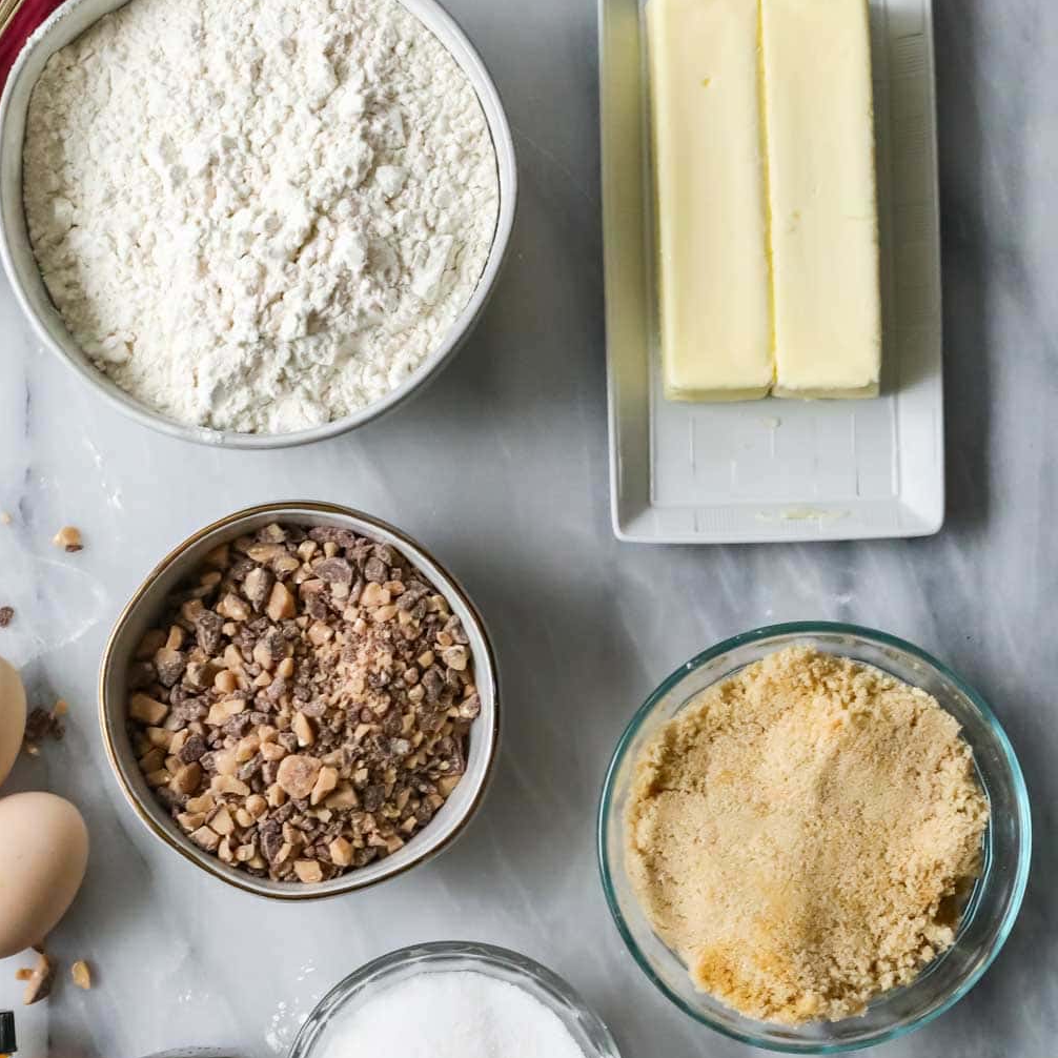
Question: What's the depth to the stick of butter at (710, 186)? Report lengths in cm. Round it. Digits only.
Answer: 60

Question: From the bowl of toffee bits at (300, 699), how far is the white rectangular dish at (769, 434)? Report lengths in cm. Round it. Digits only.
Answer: 16

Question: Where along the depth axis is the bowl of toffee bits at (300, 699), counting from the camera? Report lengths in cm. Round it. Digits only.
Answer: 59

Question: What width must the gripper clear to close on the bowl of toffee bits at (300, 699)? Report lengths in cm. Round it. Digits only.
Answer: 12

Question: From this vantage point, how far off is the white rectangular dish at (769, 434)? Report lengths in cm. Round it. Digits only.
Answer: 62

